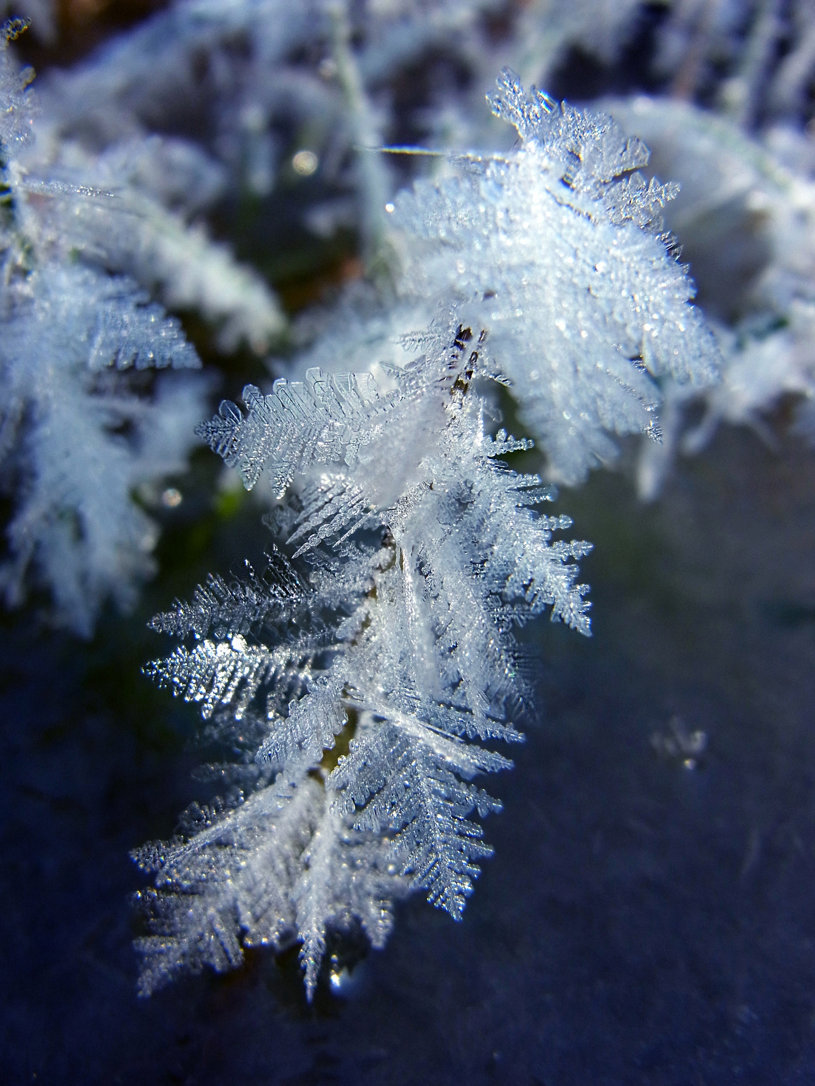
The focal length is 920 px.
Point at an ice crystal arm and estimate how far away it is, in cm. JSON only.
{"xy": [563, 275], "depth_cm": 5.5}
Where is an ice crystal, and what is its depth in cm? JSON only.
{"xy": [360, 664], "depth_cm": 6.1}
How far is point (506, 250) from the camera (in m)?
0.055
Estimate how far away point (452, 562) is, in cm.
5.7
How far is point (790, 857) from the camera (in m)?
0.075
